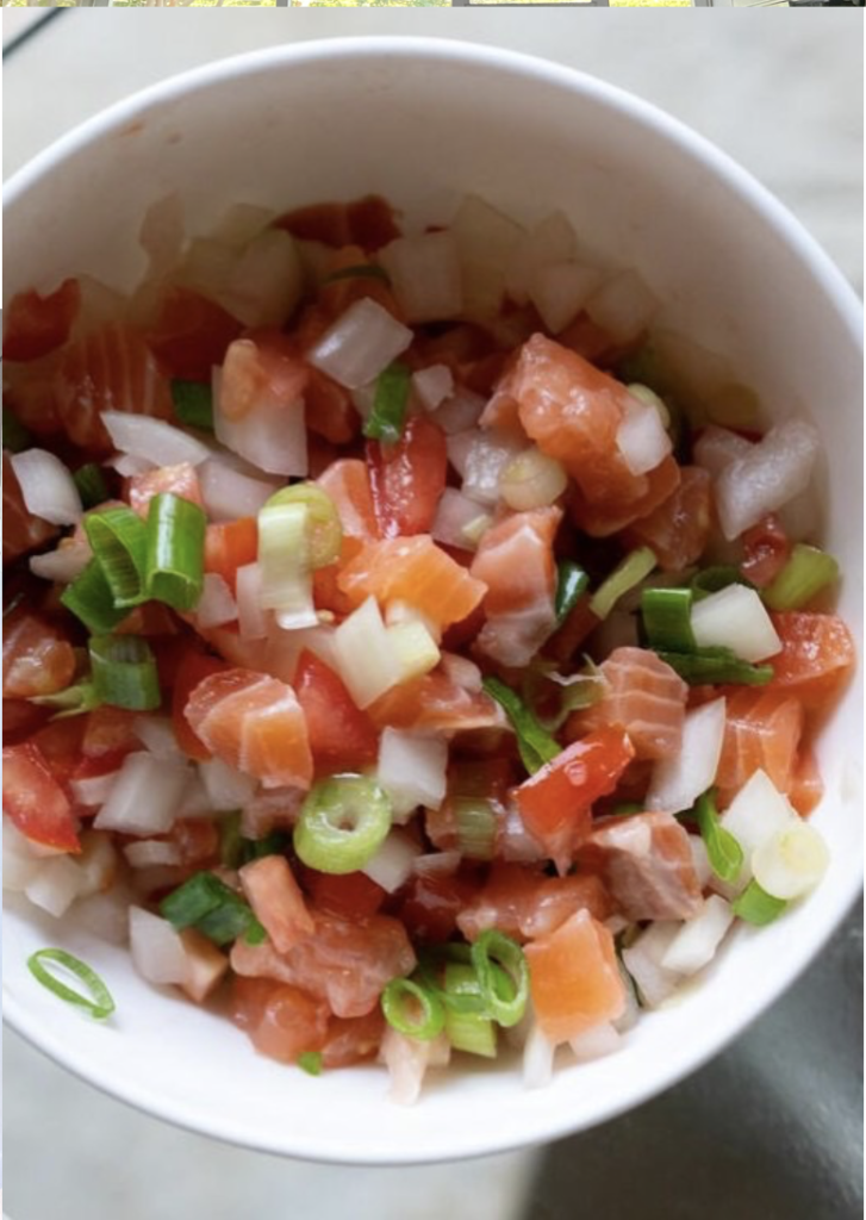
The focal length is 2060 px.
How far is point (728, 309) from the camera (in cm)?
30.6
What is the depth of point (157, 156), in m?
0.293
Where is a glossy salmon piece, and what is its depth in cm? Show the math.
Position in the image: (517, 585)
Edge pixels: (509, 664), (525, 512)
Span in the image = sqrt((525 - 509)^2 + (664 - 512)^2) = 153 px
Actual span: about 2.2 cm
Distance = focal length * actual span / span in the image = 2060 * 2.2 / 153 = 29.6 cm
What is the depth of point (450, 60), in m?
0.284
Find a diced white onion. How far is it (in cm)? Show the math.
Position in the image: (766, 475)
Edge pixels: (721, 524), (814, 425)
Span in the image = sqrt((814 - 721)^2 + (524 - 425)^2) = 136 px
Actual span: about 2.0 cm
Distance = focal length * actual span / span in the image = 2060 * 2.0 / 136 = 30.3 cm
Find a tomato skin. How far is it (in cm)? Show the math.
Position in the image: (334, 719)
Edge pixels: (301, 653), (357, 770)
Span in the image = sqrt((357 - 301)^2 + (770 - 653)^2) = 130 px
Actual span: about 1.9 cm
Distance = focal length * actual span / span in the image = 2060 * 1.9 / 130 = 30.1 cm
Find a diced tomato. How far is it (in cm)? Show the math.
Position in the image: (572, 790)
Edge pixels: (536, 836), (620, 729)
Span in the image = sqrt((620 - 536)^2 + (836 - 729)^2) = 136 px
Actual span: about 2.0 cm
Distance = focal length * actual span / span in the image = 2060 * 2.0 / 136 = 30.3 cm
